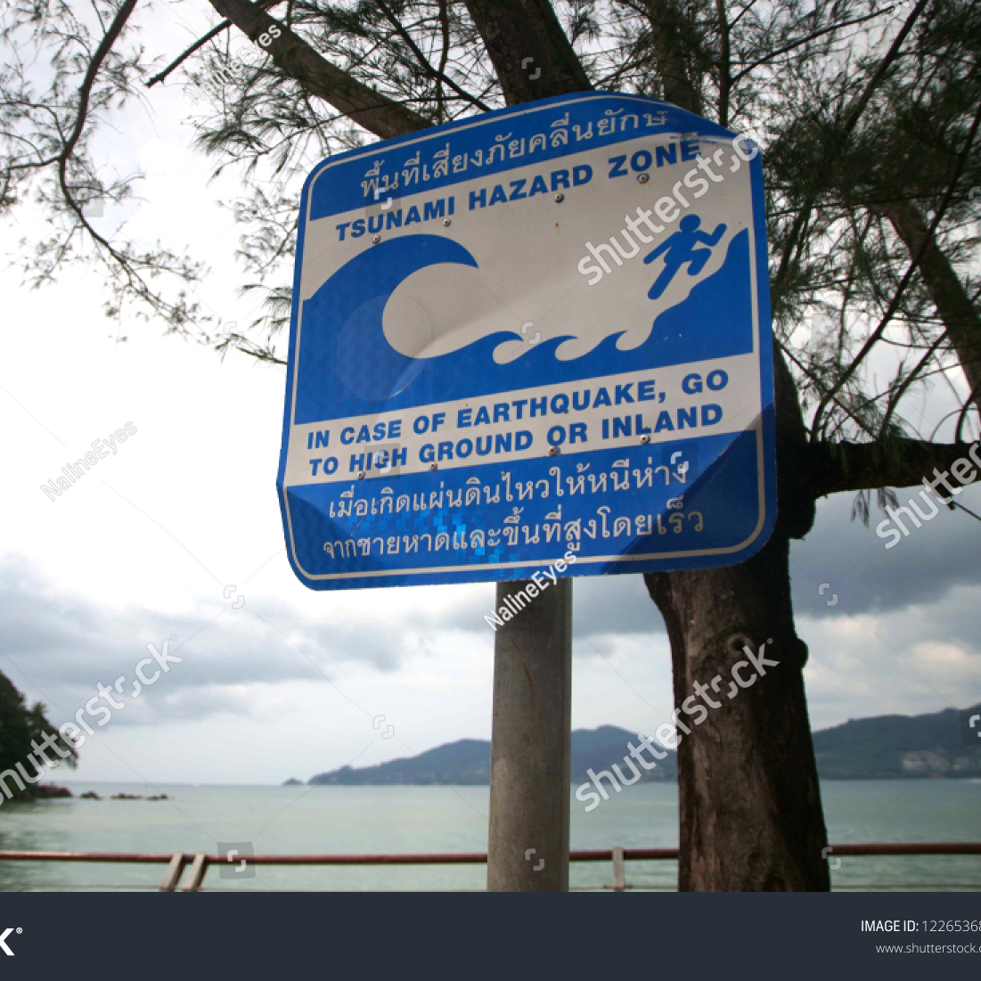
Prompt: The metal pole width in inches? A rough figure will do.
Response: 3 in

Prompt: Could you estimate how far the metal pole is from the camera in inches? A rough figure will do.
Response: 43 in

